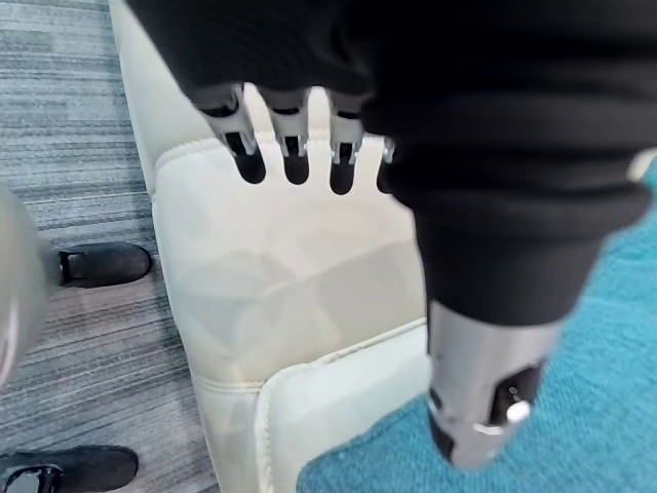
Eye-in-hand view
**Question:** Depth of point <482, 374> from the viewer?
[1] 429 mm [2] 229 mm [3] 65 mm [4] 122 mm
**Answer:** 3

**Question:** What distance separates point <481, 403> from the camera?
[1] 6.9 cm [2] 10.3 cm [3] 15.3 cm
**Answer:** 1

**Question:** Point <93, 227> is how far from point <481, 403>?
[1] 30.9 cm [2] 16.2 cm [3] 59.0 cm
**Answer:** 3

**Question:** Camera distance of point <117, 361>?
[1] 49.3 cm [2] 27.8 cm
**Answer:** 1

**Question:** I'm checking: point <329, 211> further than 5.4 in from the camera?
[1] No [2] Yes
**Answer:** 2

